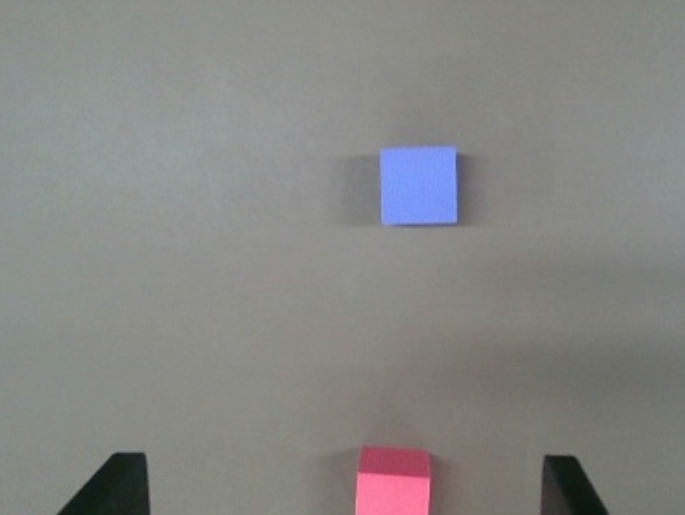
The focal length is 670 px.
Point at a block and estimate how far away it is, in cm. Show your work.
Location: (394, 476)
Opposite edges: (355, 495), (428, 500)
Size in pixels = sqrt((428 - 355)**2 + (500 - 495)**2) = 73 px
Real size ~ 6.0 cm
Depth = focal length * real size / size in pixels = 670 * 6.0 / 73 = 55.1 cm
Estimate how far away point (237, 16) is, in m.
0.59
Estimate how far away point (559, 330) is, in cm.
60.0
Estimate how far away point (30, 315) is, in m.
0.61
